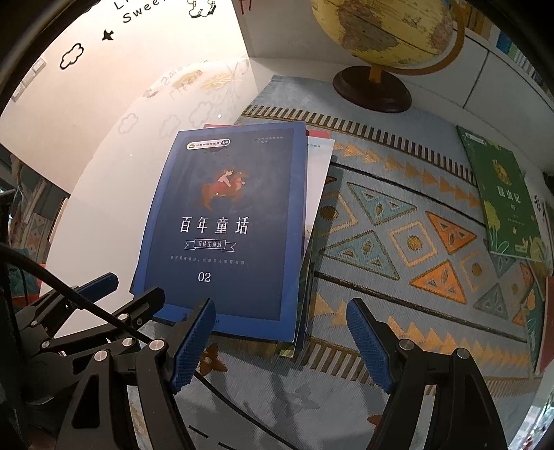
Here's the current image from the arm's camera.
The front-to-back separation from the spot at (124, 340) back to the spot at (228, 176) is 4.9 inches.
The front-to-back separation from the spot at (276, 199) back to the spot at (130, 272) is 1.7 inches.
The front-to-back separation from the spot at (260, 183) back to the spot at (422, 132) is 1.4 inches.
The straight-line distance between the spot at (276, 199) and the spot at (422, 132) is 10.0 inches.
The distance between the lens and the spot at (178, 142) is 9.0 inches.
